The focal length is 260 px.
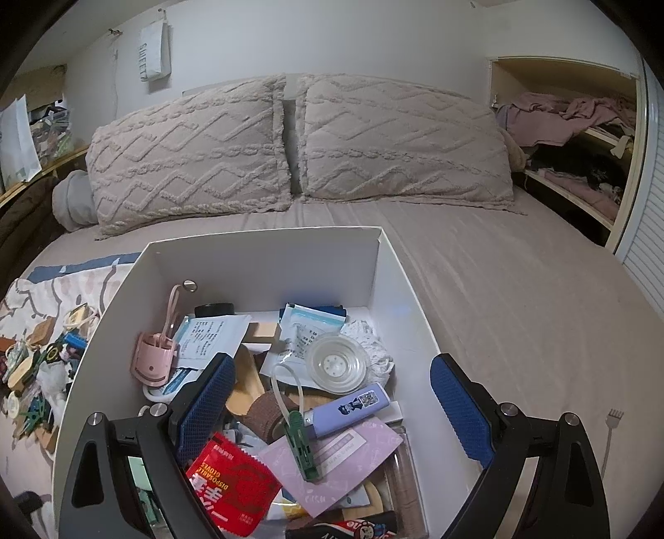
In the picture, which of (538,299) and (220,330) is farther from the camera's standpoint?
(538,299)

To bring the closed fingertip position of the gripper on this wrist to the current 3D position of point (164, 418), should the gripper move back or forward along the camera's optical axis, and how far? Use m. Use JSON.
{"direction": "back", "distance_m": 0.071}

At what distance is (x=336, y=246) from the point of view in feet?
0.87

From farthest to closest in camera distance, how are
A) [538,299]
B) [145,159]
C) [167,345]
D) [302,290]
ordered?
[145,159] > [538,299] > [302,290] > [167,345]

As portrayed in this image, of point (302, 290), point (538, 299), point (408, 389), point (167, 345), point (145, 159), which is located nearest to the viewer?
point (408, 389)

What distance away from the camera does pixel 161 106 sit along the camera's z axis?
1.557 feet

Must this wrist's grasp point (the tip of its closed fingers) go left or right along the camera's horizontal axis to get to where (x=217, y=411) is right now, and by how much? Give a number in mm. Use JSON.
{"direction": "left", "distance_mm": 47}

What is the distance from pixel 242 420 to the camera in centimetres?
17.4

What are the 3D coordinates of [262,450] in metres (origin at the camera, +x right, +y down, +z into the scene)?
(-0.053, 0.121, 0.154)

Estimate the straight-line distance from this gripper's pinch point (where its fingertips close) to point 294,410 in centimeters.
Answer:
7.2

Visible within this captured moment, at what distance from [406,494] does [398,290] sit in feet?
0.55

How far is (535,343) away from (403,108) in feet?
2.08

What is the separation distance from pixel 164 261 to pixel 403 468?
0.32 metres

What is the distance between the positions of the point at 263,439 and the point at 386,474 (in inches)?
3.88

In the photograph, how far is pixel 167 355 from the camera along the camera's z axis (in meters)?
0.20

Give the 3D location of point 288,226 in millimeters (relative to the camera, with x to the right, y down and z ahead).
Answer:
(-100, -127, 538)

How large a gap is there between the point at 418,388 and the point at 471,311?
213mm

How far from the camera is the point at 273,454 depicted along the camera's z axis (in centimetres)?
15.2

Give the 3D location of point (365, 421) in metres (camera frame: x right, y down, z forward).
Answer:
(0.024, 0.105, 0.176)

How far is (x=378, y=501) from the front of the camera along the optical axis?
0.13 m

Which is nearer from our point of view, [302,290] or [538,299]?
[302,290]

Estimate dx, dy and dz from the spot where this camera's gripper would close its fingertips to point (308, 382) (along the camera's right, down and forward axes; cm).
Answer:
(-2.3, 4.7, 7.7)

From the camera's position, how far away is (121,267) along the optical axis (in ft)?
1.08

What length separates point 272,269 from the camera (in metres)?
0.28

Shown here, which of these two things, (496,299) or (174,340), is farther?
(496,299)

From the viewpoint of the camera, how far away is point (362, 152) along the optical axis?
569 millimetres

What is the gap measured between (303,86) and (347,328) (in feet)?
2.08
